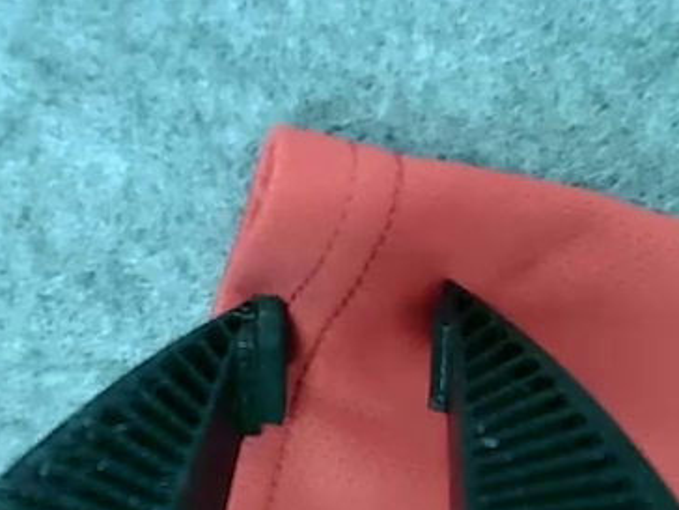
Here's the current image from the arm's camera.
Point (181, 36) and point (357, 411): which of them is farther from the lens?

Measured from the camera, the farther of point (181, 36) and point (357, 411) is point (357, 411).

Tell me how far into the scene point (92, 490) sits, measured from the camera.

Measured from the camera, point (92, 490) is 8.9 cm away.

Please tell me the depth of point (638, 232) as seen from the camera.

Relative to the camera, point (638, 232) sits at a depth of 12.0 cm.

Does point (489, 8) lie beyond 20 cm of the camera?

no

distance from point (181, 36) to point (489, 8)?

Measured point to point, point (181, 36) and point (489, 8) are 4.0 cm apart.

